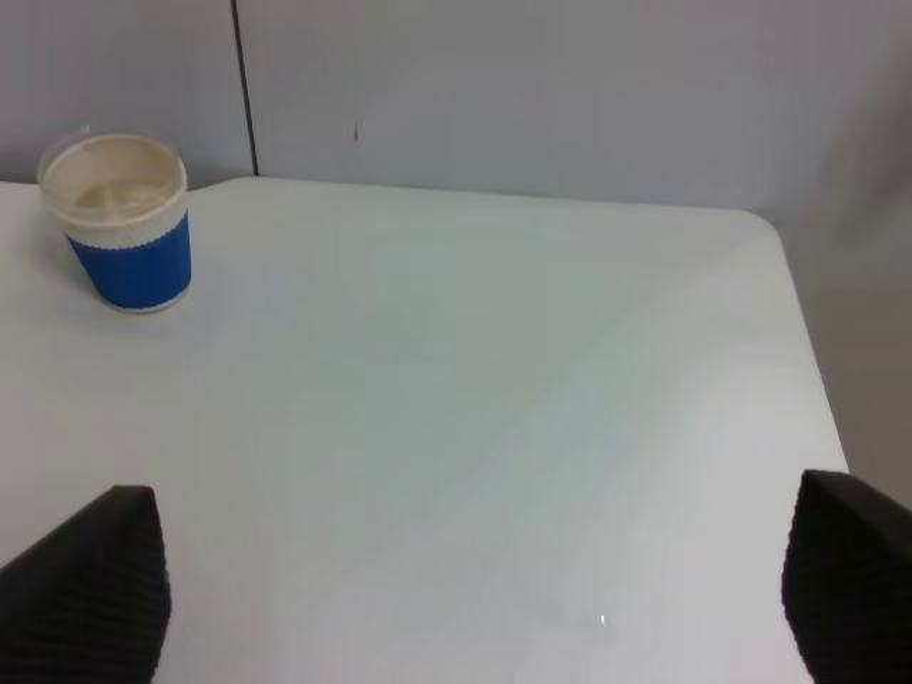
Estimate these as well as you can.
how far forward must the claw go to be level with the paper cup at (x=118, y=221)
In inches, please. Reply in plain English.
14.2 inches forward.

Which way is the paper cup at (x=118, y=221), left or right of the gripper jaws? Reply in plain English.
Confirmed: left.

